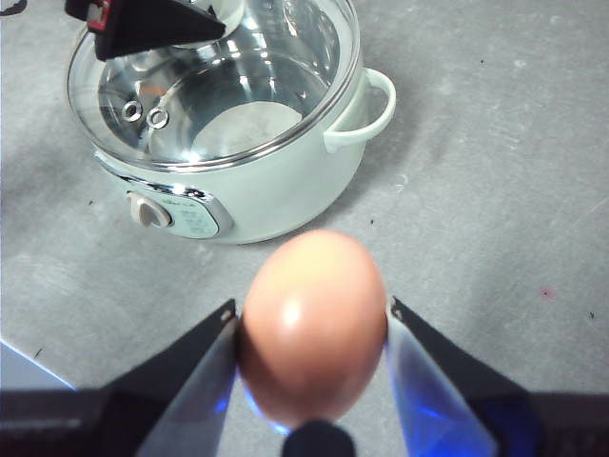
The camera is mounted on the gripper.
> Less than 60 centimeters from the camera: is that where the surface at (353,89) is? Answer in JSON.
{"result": true}
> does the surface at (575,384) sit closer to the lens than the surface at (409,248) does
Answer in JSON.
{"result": true}
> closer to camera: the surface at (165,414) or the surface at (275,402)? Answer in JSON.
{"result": "surface at (165,414)"}
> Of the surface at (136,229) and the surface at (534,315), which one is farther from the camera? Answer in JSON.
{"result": "surface at (136,229)"}
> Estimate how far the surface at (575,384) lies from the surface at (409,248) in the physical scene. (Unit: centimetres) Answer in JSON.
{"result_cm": 16}
